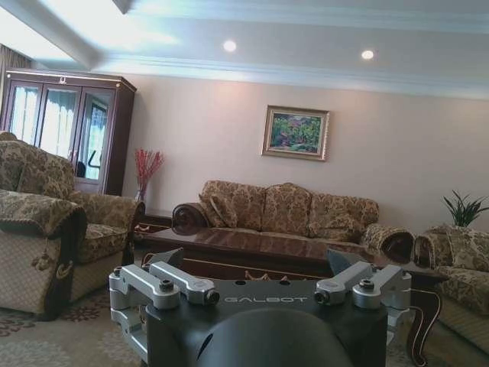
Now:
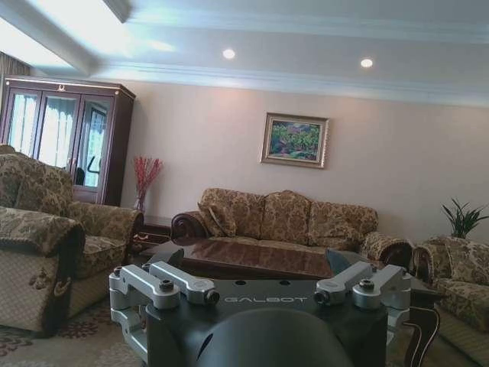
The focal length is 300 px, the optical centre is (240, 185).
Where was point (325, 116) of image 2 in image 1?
[325, 109]
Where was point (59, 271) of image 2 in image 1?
[62, 254]
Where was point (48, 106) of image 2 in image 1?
[49, 99]
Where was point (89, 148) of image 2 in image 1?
[90, 143]
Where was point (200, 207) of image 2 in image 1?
[201, 198]
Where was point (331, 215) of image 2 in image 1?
[332, 207]
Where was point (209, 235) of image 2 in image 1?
[210, 226]
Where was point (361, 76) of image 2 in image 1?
[361, 68]
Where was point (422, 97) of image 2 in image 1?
[422, 90]
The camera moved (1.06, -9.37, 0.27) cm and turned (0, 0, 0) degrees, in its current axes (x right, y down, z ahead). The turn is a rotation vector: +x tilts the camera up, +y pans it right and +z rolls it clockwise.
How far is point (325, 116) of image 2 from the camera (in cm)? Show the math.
Match in image 1: (325, 109)
Lens distortion: small
Corrected for the turn = (325, 109) rotated by (0, 0, 0) degrees = (325, 109)
Disparity in y = 109 − 116 = -7 px, too small to triangulate
Estimated depth ≈ 375.5 cm
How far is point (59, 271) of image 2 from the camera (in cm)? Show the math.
Match in image 1: (62, 254)
Lens distortion: small
Corrected for the turn = (62, 254) rotated by (0, 0, 0) degrees = (62, 254)
Disparity in y = 254 − 271 = -17 px
Pixels from centre = 254 − 185 = 69 px
Depth = (focal length × move down − pixels from centre × move ahead) ÷ disparity = (300 × (-9.37) − 69 × 0.27) ÷ (-17) = (-2811 − 18.63) ÷ (-17) = -2829.63 ÷ (-17) = 166.4 cm
